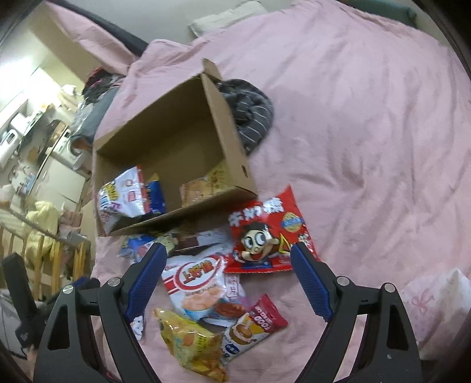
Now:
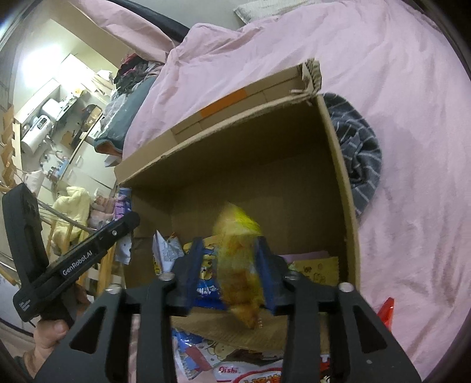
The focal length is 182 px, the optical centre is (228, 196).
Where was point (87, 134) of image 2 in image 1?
[52, 149]
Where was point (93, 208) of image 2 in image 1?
[61, 222]
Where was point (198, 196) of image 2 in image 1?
[150, 157]
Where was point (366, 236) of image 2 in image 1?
[262, 155]
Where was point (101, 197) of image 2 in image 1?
[68, 211]
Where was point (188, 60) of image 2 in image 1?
[146, 72]
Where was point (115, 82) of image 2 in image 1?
[83, 93]
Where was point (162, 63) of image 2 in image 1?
[124, 76]
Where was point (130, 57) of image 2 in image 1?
[96, 71]
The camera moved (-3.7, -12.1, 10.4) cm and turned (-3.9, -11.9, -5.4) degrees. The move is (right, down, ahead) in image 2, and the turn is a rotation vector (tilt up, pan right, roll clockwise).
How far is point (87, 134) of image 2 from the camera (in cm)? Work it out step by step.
Same point in image 1: (52, 149)
Lens distortion: too large to triangulate
Depth by eye: about 192.5 cm
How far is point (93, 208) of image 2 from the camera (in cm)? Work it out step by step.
Same point in image 1: (61, 222)
Lens distortion: too large to triangulate
Depth by eye: about 176.1 cm
